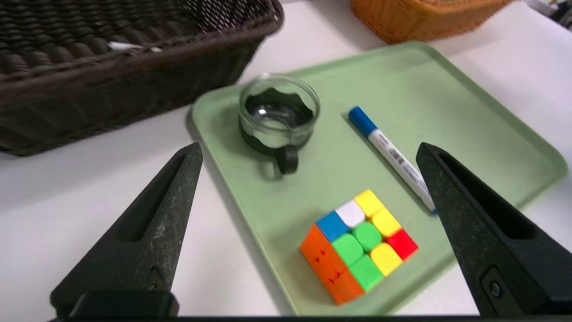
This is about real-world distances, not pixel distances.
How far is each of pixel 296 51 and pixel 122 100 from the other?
240 millimetres

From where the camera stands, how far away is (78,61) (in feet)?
0.633

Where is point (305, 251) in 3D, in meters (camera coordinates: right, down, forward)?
(0.018, 0.075, 0.234)

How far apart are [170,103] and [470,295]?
333 millimetres

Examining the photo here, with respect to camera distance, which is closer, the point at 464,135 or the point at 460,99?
the point at 464,135

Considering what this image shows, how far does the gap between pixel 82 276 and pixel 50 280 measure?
20.0 centimetres

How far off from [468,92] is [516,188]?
6.04 inches

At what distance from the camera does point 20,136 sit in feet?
0.755

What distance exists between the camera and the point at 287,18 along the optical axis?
44.6 centimetres

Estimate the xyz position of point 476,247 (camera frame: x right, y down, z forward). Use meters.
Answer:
(0.056, 0.025, 0.082)

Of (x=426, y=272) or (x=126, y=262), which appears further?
(x=426, y=272)

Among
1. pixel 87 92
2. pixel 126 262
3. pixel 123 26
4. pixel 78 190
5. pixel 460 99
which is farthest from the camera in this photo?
pixel 460 99

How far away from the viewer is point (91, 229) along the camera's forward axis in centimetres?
23.0

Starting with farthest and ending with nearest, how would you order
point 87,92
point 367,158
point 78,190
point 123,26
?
point 123,26 > point 367,158 > point 78,190 > point 87,92

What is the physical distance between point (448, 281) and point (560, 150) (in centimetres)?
27.7

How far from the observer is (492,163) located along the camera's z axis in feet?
1.110

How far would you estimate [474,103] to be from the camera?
394mm

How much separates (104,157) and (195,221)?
0.107m

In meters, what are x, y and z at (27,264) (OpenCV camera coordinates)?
(-0.188, 0.077, 0.210)

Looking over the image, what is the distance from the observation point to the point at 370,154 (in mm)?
315

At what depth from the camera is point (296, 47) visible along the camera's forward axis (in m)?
0.406

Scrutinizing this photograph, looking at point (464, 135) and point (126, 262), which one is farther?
point (464, 135)

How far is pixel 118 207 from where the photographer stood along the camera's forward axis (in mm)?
243
